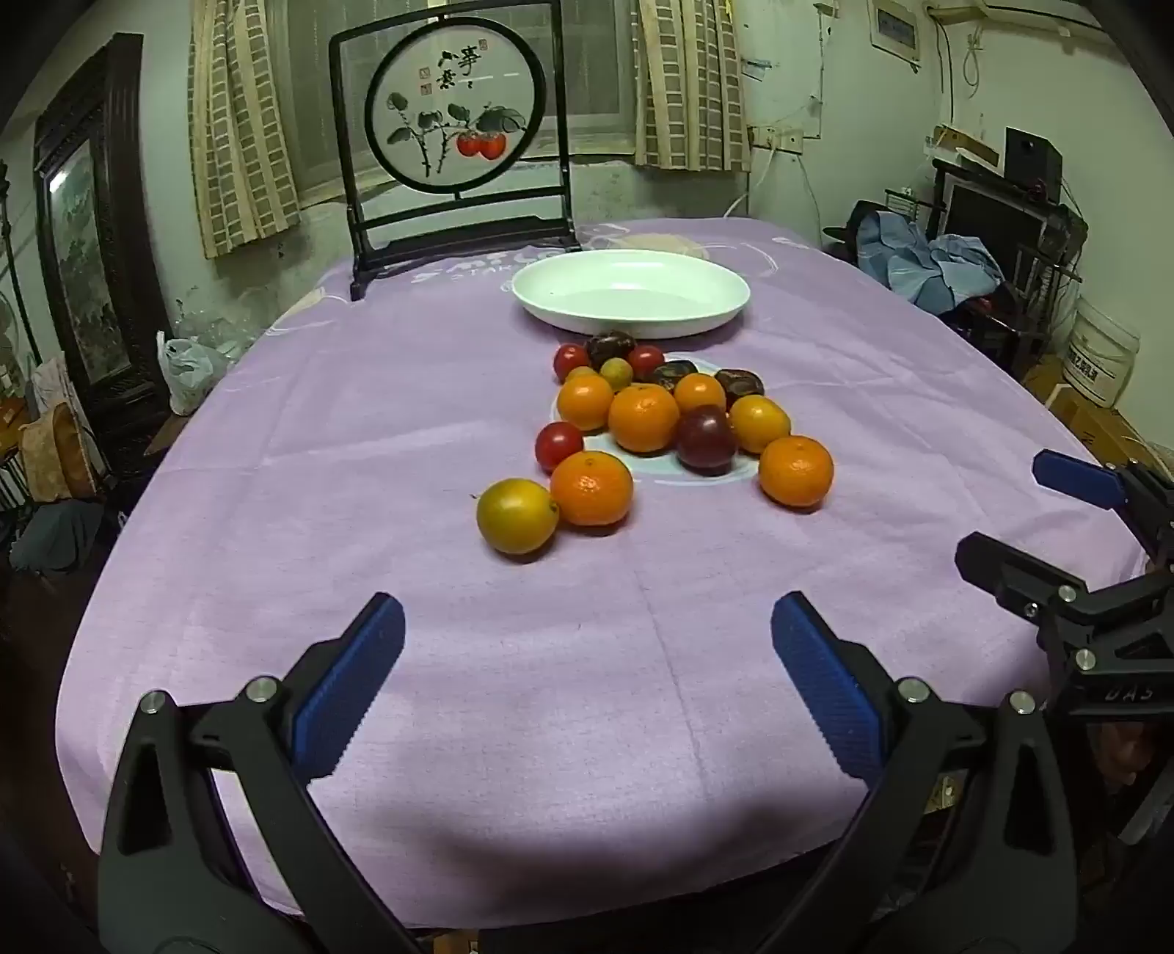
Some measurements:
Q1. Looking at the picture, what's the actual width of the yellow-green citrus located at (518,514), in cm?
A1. Approx. 3.8 cm

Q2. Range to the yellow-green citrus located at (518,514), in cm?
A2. Approx. 20.5 cm

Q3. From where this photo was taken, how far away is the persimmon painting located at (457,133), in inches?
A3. Approx. 20.0 in

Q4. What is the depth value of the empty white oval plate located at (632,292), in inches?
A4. Approx. 19.1 in

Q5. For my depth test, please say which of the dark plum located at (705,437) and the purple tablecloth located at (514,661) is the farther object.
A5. The dark plum

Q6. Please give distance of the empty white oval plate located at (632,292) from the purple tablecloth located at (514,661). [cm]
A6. Approx. 42.5 cm

